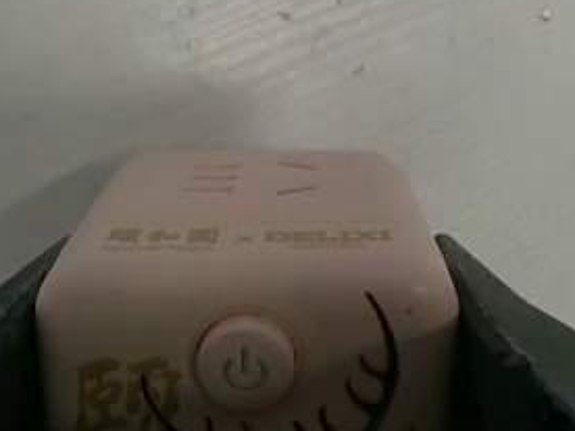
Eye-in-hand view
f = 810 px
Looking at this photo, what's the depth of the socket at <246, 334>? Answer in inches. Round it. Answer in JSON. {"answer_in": 4}
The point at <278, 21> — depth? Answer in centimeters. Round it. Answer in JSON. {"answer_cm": 18}
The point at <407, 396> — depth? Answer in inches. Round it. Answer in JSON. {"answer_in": 4}
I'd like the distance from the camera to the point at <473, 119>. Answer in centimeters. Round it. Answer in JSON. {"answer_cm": 21}
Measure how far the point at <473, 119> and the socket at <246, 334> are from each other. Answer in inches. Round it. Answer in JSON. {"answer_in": 5}
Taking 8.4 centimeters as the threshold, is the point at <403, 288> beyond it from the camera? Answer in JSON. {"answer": true}
